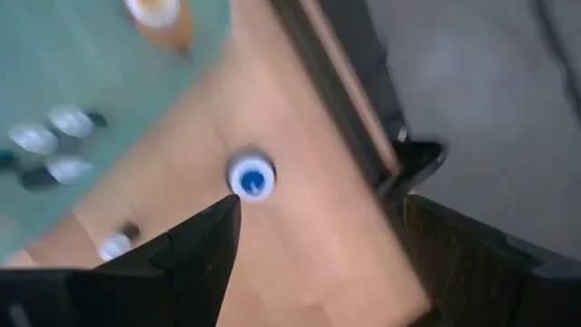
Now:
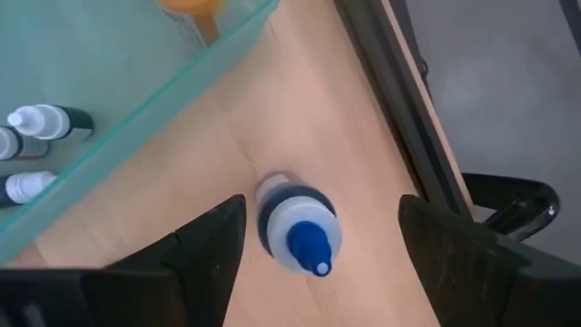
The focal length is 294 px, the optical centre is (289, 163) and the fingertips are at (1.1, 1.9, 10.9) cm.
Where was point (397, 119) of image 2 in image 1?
[336, 112]
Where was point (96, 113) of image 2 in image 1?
[106, 113]
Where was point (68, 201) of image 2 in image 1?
[95, 179]
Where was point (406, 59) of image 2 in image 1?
[337, 62]
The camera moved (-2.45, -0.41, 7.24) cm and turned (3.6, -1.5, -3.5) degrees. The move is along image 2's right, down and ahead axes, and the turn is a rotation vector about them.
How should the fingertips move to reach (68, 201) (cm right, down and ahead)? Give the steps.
Match in image 1: (95, 179)
Lens distortion: small
With the camera's turn undone = (95, 179) rotated by (-3.6, 1.5, 3.5) degrees = (104, 186)
Disparity in x = 104 - 68 = 36 px
Pixels from centre = 104 - 289 = -185 px
Depth = (focal length * move right - pixels from centre * move ahead) / disparity = (294 * (-2.45) - (-185) * 7.24) / 36 = (-720.3 - (-1339.4)) / 36 = 619.1 / 36 = 17.2 cm
Right of the camera ≈ -13.1 cm
Down from the camera ≈ 2.3 cm
From the fingertips = (right, down, depth) - fingertips = (-13.1, 2.3, 17.2) - (1.1, 1.9, 10.9) = (-14.2, 0.4, 6.3) cm
Between the fingers? no
